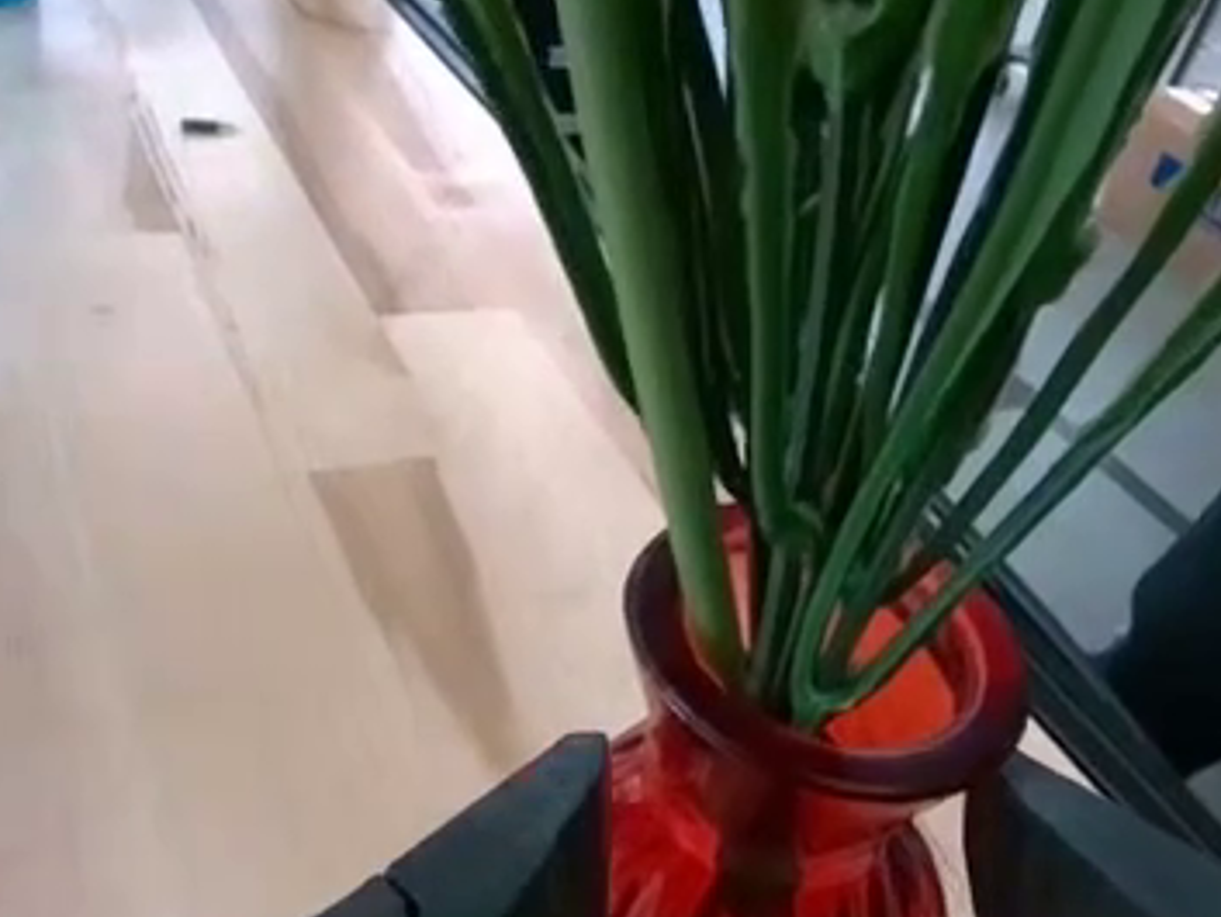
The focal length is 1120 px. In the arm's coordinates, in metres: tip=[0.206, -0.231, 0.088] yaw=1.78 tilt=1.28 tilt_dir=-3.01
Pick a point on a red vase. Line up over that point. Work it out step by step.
Red vase: pixel (779, 891)
Going straight down, the gripper lands at: (806, 799)
Gap right in the image ≈ -0.002 m
Gap up in the image ≈ -0.008 m
Image right, in the arm's axes = (cos(yaw), sin(yaw)) = (cos(1.78), sin(1.78)) = (-0.208, 0.978)
Image up, in the arm's axes = (-sin(yaw), cos(yaw)) = (-0.978, -0.208)
Move = gap right × image right + gap up × image up = -0.002 × (-0.208, 0.978) + (-0.008) × (-0.978, -0.208) = (0.008, 0.000) m
New position = tip + move = (0.206, -0.231) + (0.008, 0.000) = (0.214, -0.231) m
Length of the move = √(0.008² + 0.000²) = 0.008 m
Lined up already (within 0.02 m)? 0.008 < 0.02, so yes
